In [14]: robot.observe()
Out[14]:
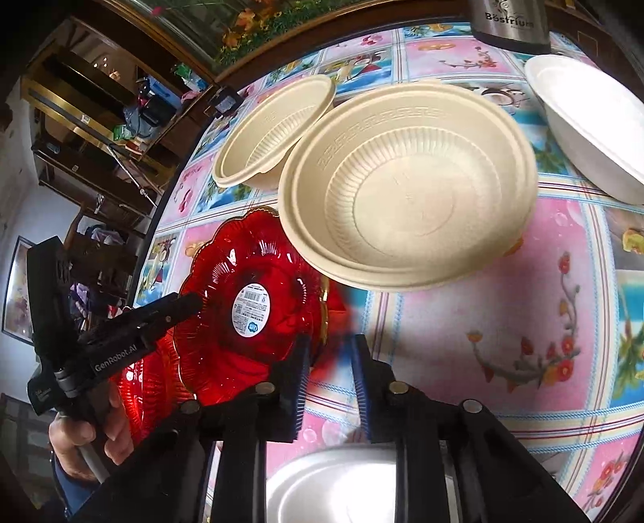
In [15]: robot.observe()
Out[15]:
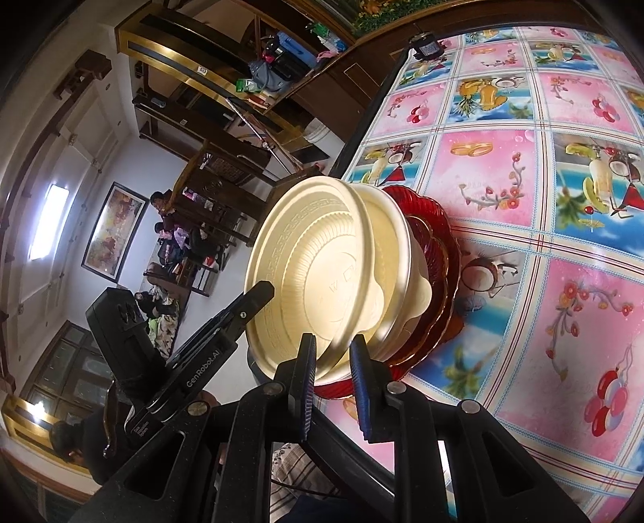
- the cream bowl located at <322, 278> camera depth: 8.1 inches
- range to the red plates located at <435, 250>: 7.3 inches
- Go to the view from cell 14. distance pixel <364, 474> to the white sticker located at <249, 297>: 6.1 inches
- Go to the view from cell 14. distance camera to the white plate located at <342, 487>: 4.4 inches
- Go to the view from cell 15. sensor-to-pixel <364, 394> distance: 3.1 inches
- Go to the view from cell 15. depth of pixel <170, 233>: 121.5 inches
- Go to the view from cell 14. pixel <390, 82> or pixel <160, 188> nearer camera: pixel <390, 82>
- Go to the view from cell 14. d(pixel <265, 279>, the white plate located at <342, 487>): 6.3 inches
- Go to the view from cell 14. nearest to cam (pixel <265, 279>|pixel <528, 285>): pixel <528, 285>
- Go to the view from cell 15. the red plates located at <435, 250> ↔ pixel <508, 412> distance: 5.5 inches
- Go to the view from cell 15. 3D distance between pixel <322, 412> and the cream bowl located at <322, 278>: 5.7 inches
